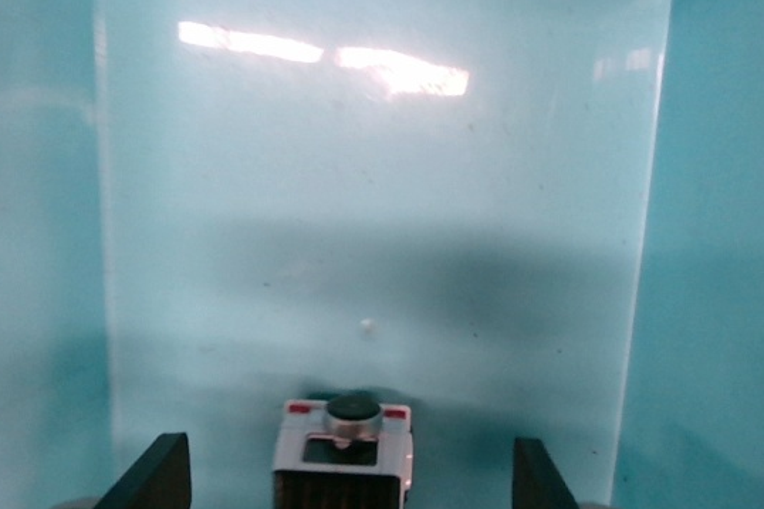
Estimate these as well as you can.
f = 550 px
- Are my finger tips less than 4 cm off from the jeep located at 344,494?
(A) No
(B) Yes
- (B)
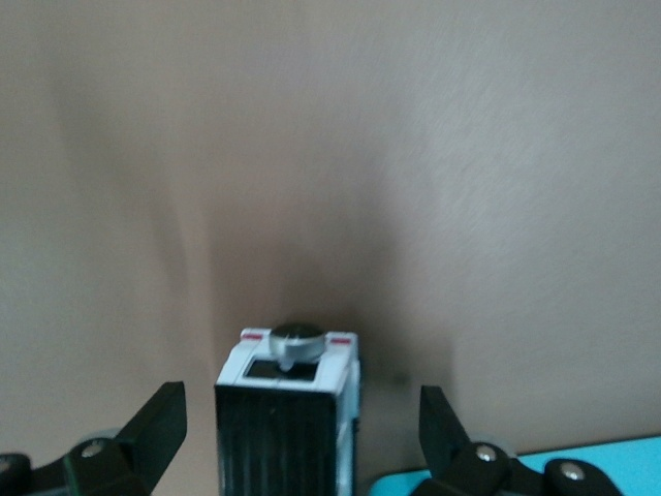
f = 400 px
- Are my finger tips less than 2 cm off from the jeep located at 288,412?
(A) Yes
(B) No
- (B)
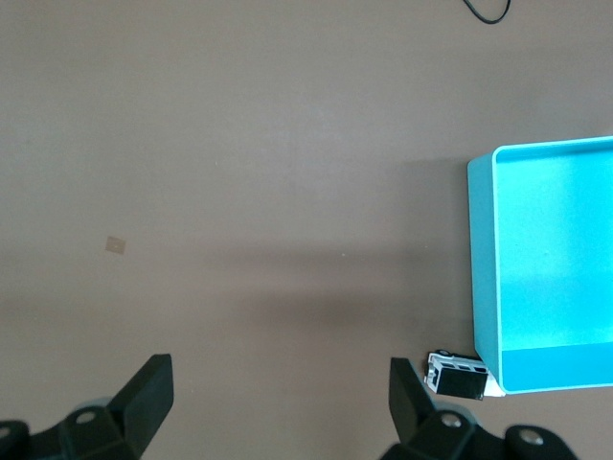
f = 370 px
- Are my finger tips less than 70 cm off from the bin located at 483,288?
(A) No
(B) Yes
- (B)
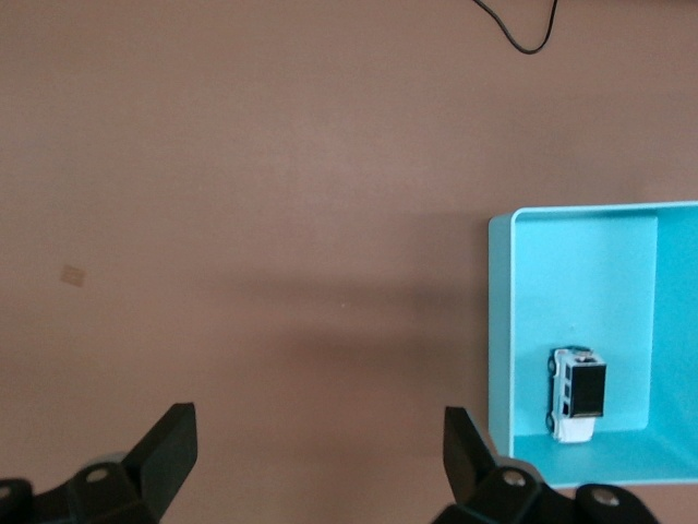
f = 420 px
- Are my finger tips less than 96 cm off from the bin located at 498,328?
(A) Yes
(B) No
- (A)
